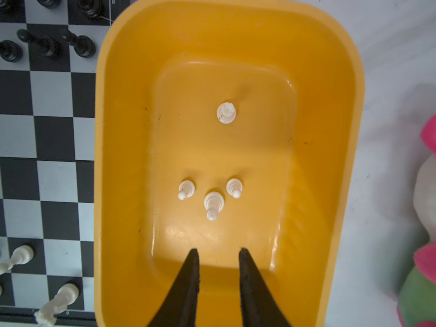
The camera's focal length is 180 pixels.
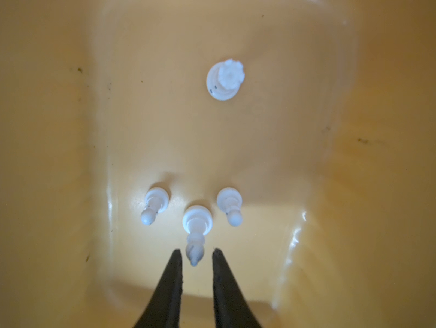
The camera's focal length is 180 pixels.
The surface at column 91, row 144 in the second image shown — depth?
0.099 m
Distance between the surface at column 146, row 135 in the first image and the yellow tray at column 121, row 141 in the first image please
0.036 m
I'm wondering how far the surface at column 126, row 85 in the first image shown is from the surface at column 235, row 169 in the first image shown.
0.114 m
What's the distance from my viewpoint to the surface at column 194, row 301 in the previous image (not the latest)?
0.078 m
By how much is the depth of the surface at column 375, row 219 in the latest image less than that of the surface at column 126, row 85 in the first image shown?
0.038 m
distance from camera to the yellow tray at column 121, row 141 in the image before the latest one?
0.134 m
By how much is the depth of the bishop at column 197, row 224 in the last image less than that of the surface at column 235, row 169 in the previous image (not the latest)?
0.067 m
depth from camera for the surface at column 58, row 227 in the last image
0.086 m
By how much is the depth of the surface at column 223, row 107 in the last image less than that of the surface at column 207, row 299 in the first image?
0.087 m
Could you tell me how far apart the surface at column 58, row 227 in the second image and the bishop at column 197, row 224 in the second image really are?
0.074 m
